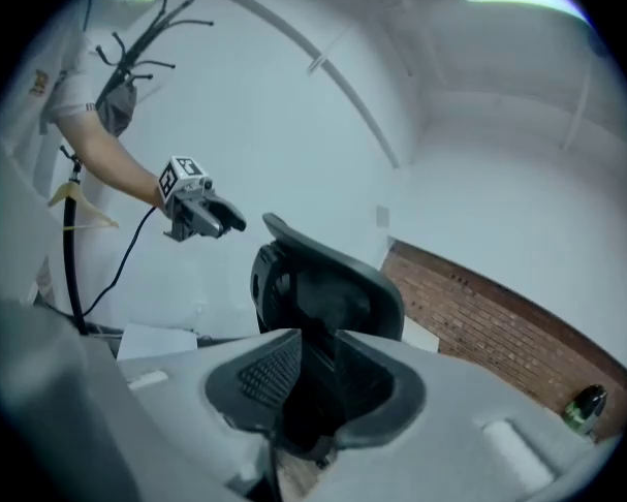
Between the spot at pixel column 380, row 123 and the spot at pixel column 224, row 268, what's closest to the camera? Answer: the spot at pixel column 224, row 268
Estimate the true distance between the spot at pixel column 215, row 272 and the spot at pixel column 222, row 127. A rough figure will do. Say it as you would aloud. Answer: thirty-four inches
The spot at pixel column 363, row 139 is less than 30 inches from camera, true? Answer yes or no. Answer: no
Need to know the nearer one: the spot at pixel column 222, row 127 or the spot at pixel column 393, row 247. Answer: the spot at pixel column 222, row 127
Estimate how far from the lens the spot at pixel column 215, row 272 is. A rough figure will do. Say it as you would aloud. Answer: thirty-six inches
How far into the scene is the spot at pixel column 227, row 188, counting from the camera? A rough figure will do. Say it as you would aloud. Answer: thirty-two inches
